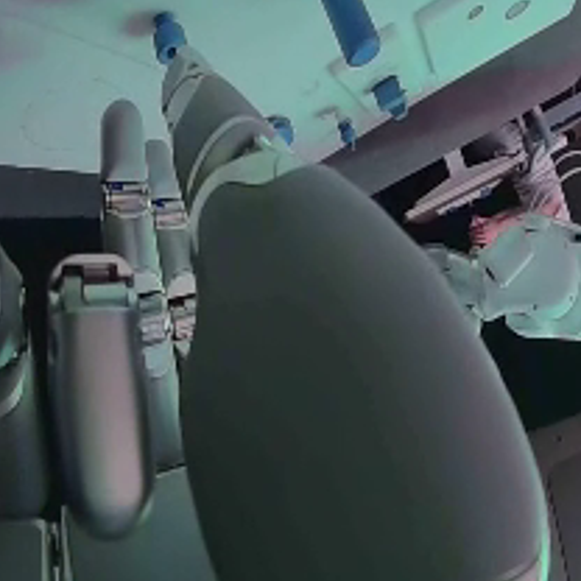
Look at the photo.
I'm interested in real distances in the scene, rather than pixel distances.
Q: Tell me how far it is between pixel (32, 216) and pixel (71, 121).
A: It comes to 13.0 centimetres.
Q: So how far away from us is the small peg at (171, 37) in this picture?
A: Depth: 12.8 centimetres.
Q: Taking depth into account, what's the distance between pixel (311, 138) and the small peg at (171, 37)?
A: 23.5 centimetres or so.
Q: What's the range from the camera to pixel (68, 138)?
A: The camera is 19.1 centimetres from pixel (68, 138).
